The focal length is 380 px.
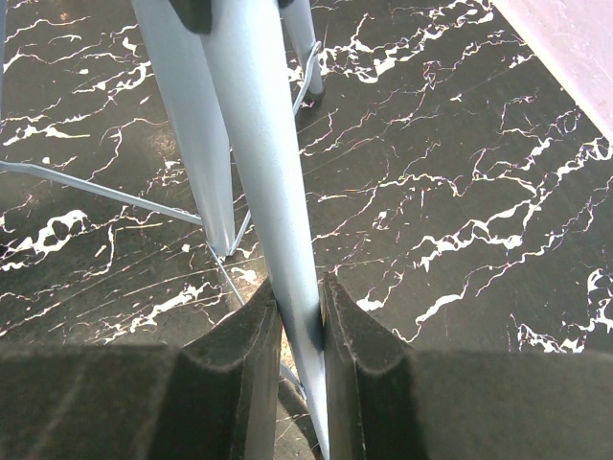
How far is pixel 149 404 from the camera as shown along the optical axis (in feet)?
0.100

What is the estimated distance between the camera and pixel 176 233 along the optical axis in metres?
0.307

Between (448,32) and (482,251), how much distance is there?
255mm

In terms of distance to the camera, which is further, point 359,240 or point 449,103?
point 449,103

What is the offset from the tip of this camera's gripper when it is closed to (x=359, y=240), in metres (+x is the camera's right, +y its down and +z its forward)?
(0.048, -0.014, 0.183)

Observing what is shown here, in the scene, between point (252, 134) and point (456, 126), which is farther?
point (456, 126)

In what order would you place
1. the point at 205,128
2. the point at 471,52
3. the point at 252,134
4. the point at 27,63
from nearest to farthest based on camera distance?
the point at 252,134, the point at 205,128, the point at 27,63, the point at 471,52

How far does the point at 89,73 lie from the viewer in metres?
0.334

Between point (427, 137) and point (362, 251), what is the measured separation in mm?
141

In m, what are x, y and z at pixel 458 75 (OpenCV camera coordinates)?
(0.164, -0.172, 0.405)

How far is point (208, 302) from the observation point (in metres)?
0.296

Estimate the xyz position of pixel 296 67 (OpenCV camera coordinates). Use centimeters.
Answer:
(-1.0, -16.5, 37.1)

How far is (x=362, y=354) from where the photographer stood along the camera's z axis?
0.074m

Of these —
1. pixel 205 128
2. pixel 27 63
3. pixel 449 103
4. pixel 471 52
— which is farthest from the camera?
pixel 471 52

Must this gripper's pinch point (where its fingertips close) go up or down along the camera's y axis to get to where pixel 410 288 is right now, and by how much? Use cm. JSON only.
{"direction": "down", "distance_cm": 2.8}

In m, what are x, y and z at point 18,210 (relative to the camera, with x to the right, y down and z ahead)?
(-0.227, -0.018, 0.292)

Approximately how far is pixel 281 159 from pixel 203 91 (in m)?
0.052

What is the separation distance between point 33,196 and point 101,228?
0.195 ft

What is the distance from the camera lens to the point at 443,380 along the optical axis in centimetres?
3.2

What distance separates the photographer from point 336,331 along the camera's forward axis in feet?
0.295

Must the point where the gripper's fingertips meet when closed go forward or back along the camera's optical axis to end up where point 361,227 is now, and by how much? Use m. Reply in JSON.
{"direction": "forward", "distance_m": 0.186}

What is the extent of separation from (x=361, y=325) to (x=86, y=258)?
0.888ft

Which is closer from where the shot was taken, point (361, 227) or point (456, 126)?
point (361, 227)

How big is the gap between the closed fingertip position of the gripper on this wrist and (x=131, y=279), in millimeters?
197

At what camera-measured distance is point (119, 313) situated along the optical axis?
0.928 feet

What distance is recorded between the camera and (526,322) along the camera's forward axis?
1.102 ft

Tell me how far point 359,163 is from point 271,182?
0.286m
